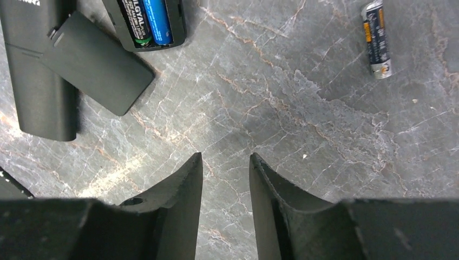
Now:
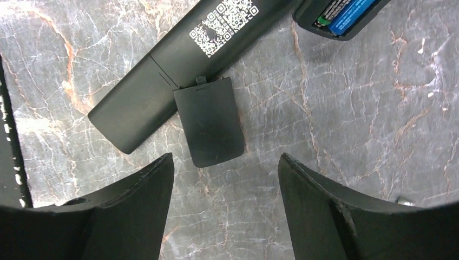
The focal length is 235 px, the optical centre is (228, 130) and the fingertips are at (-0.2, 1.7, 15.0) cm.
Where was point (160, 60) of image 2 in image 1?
[13, 40]
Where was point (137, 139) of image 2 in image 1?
[65, 124]
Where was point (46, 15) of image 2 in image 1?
out of view
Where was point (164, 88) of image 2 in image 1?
[37, 64]
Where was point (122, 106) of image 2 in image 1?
[30, 103]
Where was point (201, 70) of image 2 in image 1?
[47, 23]
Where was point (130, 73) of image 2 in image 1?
[11, 71]
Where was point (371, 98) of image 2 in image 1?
out of view
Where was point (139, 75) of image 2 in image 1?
[15, 66]
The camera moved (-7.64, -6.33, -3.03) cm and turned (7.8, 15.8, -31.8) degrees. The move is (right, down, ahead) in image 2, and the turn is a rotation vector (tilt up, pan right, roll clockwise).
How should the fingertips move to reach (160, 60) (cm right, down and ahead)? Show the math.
In image 1: (13, 40)
Lens distortion: small
Corrected for the turn = (13, 40) rotated by (-7.8, -15.8, 31.8) degrees = (-12, -86)
Shift in x = -12 - 160 = -172 px
Pixels from centre = -12 - 228 = -240 px
Depth = (focal length · move right - pixels from centre · move ahead) / shift = (235 · (-7.64) - (-240) · (-3.03)) / (-172) = (-1795.4 - 727.2) / (-172) = -2522.6 / (-172) = 14.7 cm
Right of the camera = (x - centre x) · depth / focal length = (160 - 228) · 14.7 / 235 = -4.3 cm
Down from the camera = (y - centre y) · depth / focal length = (60 - 130) · 14.7 / 235 = -4.4 cm
Offset = (right, down, depth) - fingertips = (-4.3, -4.4, 14.7) - (-0.2, 1.7, 15.0) = (-4.1, -6.1, -0.3) cm
Between the fingers? no
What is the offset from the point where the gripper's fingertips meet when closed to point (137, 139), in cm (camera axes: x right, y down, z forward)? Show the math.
In image 1: (65, 124)
Lens distortion: small
Corrected for the turn = (65, 124) rotated by (-7.8, -15.8, 31.8) degrees = (-19, 31)
Shift in x = -19 - 137 = -156 px
Pixels from centre = -19 - 228 = -247 px
Depth = (focal length · move right - pixels from centre · move ahead) / shift = (235 · (-7.64) - (-247) · (-3.03)) / (-156) = (-1795.4 - 748.41) / (-156) = -2543.81 / (-156) = 16.3 cm
Right of the camera = (x - centre x) · depth / focal length = (137 - 228) · 16.3 / 235 = -6.3 cm
Down from the camera = (y - centre y) · depth / focal length = (139 - 130) · 16.3 / 235 = 0.6 cm
Offset = (right, down, depth) - fingertips = (-6.3, 0.6, 16.3) - (-0.2, 1.7, 15.0) = (-6.1, -1.1, 1.3) cm
Between the fingers? no
